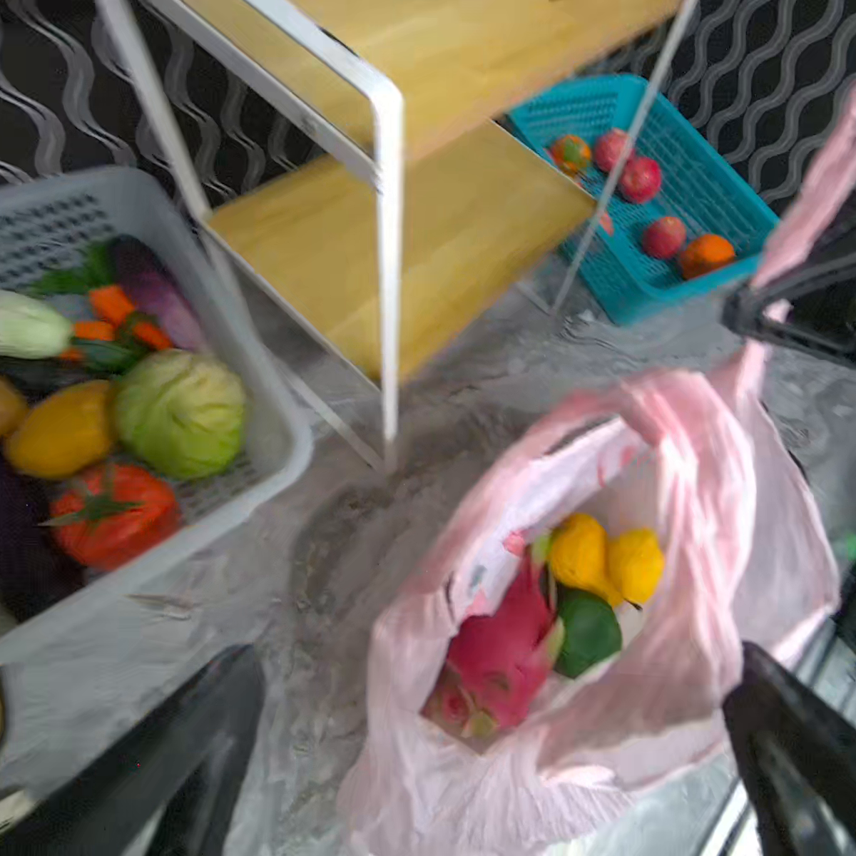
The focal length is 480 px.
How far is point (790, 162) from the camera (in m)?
0.672
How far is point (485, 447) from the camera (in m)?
0.508
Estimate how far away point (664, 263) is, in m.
0.690
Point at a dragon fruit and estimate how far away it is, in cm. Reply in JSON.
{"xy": [503, 649], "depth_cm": 33.6}
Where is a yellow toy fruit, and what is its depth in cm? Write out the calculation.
Position in the image: (588, 575)
Opposite edges: (550, 571), (606, 557)
Size in the image = sqrt((606 - 550)^2 + (571 - 557)^2) = 58 px
Physical size ≈ 4.5 cm
Distance from the camera = focal length * physical size / size in the image = 480 * 4.5 / 58 = 37.2 cm
